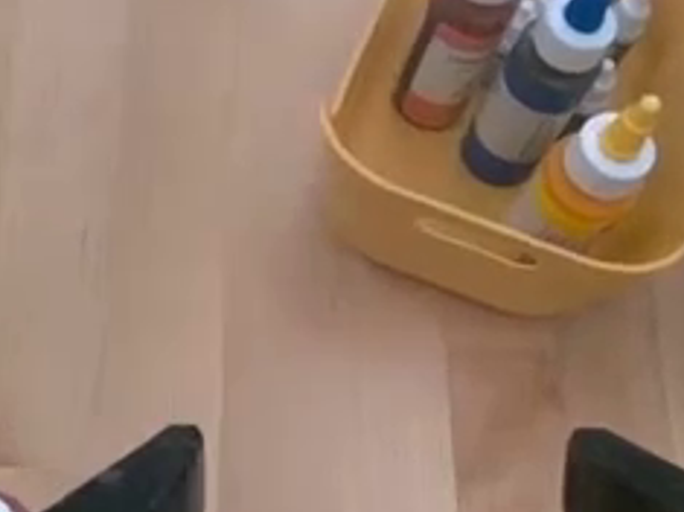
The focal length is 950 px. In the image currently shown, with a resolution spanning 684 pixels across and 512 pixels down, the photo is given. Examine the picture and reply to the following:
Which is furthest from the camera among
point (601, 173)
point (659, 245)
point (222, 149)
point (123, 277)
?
point (222, 149)

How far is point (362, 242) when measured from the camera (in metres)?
0.388

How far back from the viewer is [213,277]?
0.390m

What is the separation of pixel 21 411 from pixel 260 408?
9.2 cm

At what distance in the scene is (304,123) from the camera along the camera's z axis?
16.96 inches

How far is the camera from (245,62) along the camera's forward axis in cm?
43.9

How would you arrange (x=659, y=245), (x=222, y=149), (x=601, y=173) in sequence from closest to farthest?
1. (x=601, y=173)
2. (x=659, y=245)
3. (x=222, y=149)

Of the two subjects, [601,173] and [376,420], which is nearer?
[601,173]

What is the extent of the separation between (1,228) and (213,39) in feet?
0.438

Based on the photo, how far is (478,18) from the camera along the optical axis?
0.372 metres

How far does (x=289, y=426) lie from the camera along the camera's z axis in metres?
0.367

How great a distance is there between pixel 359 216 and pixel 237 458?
10.4 centimetres

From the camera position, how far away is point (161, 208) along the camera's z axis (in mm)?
400

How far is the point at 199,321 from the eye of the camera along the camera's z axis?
380 mm

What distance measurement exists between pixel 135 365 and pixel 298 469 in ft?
0.250

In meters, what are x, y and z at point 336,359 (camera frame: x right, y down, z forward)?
(-0.003, 0.042, 0.383)

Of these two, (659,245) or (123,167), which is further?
(123,167)

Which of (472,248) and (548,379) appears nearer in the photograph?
(472,248)

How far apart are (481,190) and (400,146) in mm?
41

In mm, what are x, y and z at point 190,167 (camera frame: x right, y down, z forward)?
(-66, -38, 411)

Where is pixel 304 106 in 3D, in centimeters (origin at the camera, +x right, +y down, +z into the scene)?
(-1.8, -6.7, 43.5)

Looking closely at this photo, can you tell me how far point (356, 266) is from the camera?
1.323 feet

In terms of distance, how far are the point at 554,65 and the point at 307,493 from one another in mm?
186
